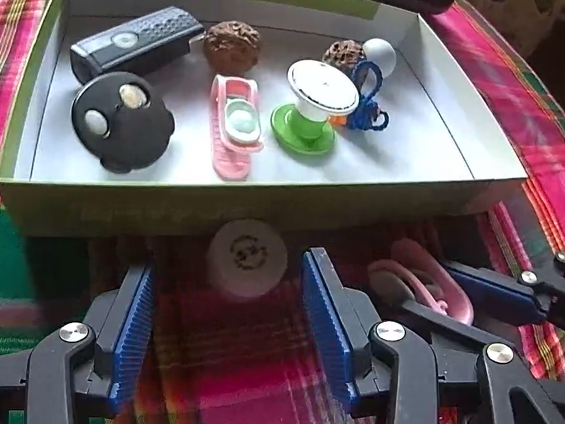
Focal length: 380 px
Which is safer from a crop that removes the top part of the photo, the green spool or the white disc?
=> the white disc
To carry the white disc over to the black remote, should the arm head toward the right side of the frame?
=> no
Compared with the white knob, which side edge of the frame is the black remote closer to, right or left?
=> left
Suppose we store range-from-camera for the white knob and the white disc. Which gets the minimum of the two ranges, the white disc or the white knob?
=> the white disc
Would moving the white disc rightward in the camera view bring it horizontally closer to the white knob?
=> yes
